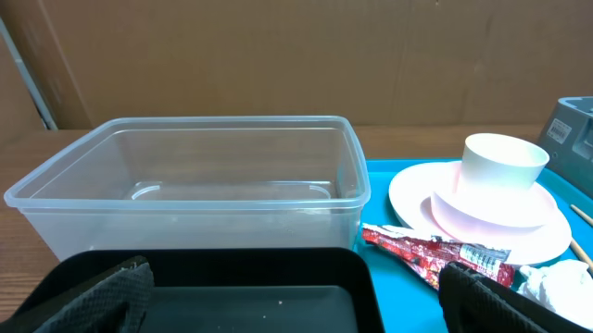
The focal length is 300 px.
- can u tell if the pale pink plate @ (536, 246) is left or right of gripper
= right
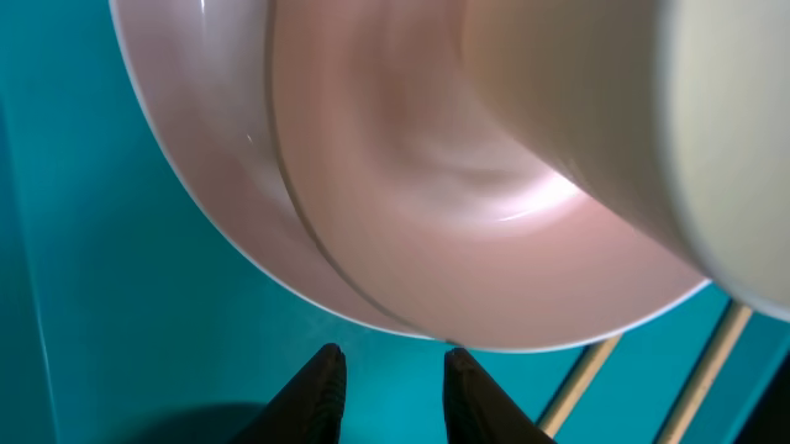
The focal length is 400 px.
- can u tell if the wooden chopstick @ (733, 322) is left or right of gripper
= right
